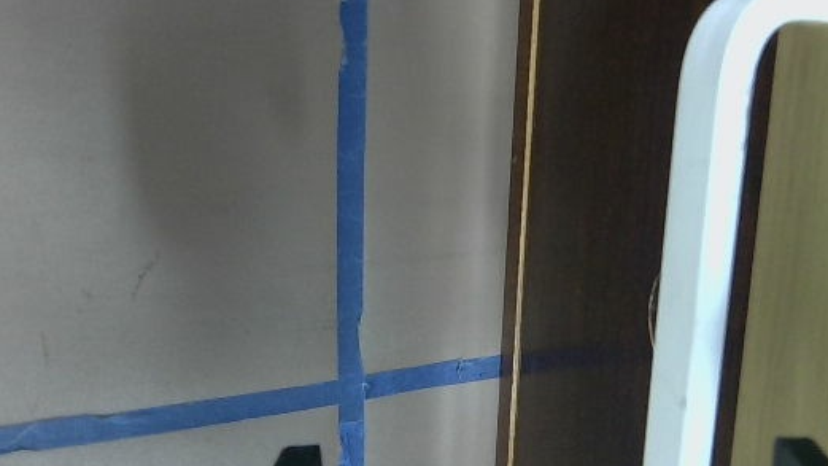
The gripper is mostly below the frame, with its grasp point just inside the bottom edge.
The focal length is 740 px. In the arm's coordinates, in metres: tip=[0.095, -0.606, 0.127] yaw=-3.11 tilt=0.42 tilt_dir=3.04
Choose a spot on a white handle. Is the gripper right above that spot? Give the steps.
White handle: at (730, 35)
Where the gripper would land: (378, 292)
Error right in the picture ≈ 0.025 m
Error up in the picture ≈ 0.088 m
Picture right, in the arm's axes = (cos(yaw), sin(yaw)) = (cos(-3.11), sin(-3.11)) = (-1.000, -0.032)
Picture up, in the arm's axes = (-sin(yaw), cos(yaw)) = (0.032, -1.000)
Move = error right × picture right + error up × picture up = 0.025 × (-1.000, -0.032) + 0.088 × (0.032, -1.000) = (-0.022, -0.089) m
Goal = tip + move = (0.095, -0.606) + (-0.022, -0.089) = (0.073, -0.695) m
Distance to move = √((-0.022)² + (-0.089)²) = 0.092 m
Lined up (within 0.02 m)? 0.092 ≥ 0.02, so no
